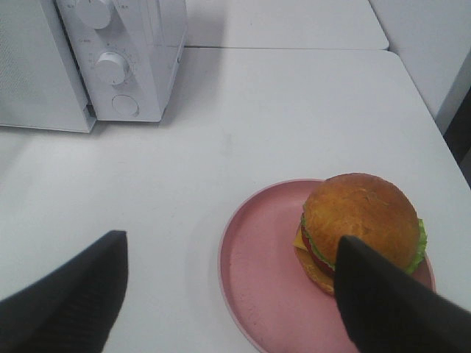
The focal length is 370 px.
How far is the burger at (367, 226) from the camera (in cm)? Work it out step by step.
Physical span ≈ 11.5 cm
Edges: (295, 245), (417, 214)
Span in the image = √((417 − 295)² + (245 − 214)²) = 126 px
Distance from the camera = focal length × physical span ÷ span in the image = 370 × 11.5 ÷ 126 = 33.8 cm
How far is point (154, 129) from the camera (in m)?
0.54
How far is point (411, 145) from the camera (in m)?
0.52
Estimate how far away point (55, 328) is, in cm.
6.9
